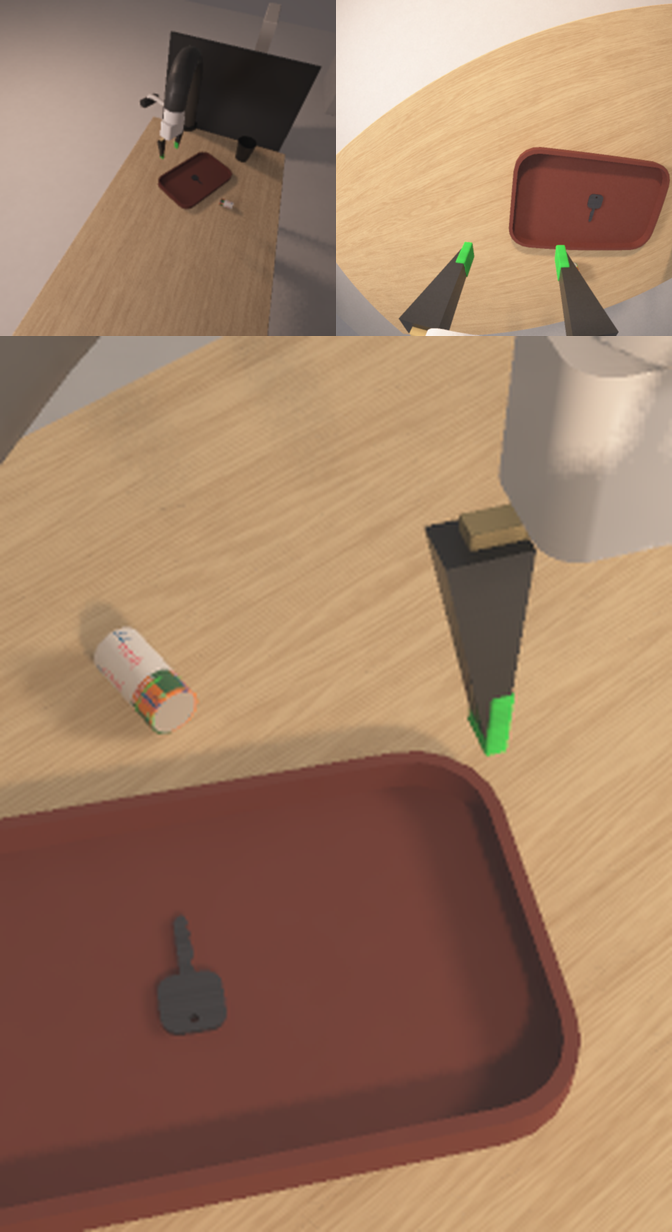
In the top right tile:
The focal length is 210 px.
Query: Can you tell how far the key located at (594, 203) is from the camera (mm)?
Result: That's 341mm.
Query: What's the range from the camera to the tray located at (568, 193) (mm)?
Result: Depth: 343mm.
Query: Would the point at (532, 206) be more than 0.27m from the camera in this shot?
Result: yes
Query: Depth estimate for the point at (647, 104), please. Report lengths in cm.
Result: Around 28.5cm.
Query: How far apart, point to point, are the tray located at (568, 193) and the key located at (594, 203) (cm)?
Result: The distance is about 5.3cm.
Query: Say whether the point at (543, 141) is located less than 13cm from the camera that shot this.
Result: no
